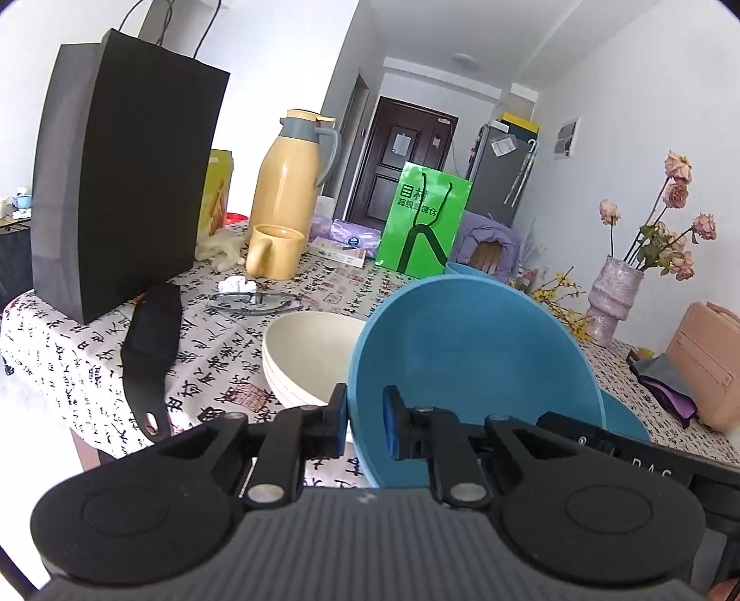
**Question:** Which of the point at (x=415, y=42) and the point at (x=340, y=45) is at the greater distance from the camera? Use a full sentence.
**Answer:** Ranking the point at (x=415, y=42) and the point at (x=340, y=45) by depth, the farther comes out as the point at (x=415, y=42).

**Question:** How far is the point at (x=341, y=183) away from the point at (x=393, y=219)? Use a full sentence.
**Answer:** The Euclidean distance from the point at (x=341, y=183) to the point at (x=393, y=219) measures 4.06 m.

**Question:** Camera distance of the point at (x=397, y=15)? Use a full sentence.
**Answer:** From the viewpoint of this photo, the point at (x=397, y=15) is 2.64 m away.

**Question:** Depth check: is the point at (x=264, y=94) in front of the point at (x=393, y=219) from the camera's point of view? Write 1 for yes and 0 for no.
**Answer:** 0

